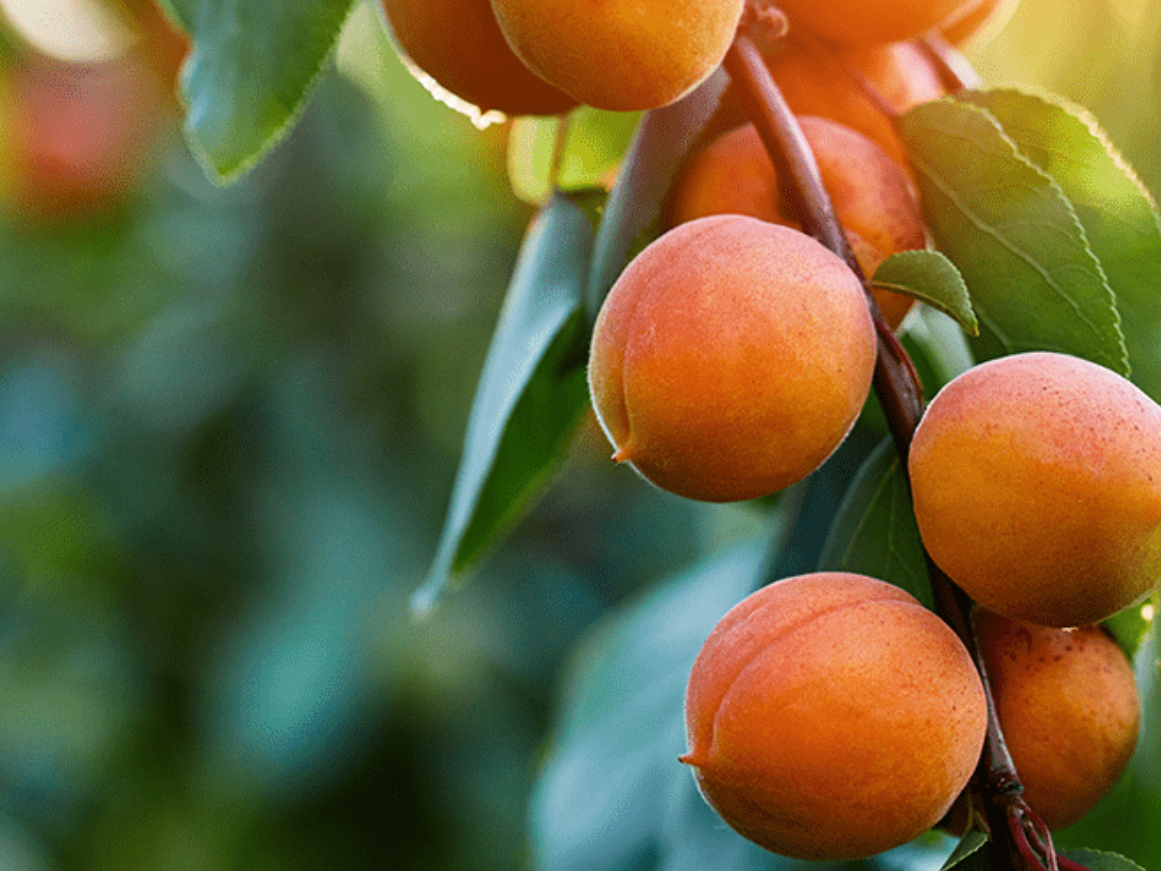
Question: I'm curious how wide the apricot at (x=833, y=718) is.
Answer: around 40 millimeters

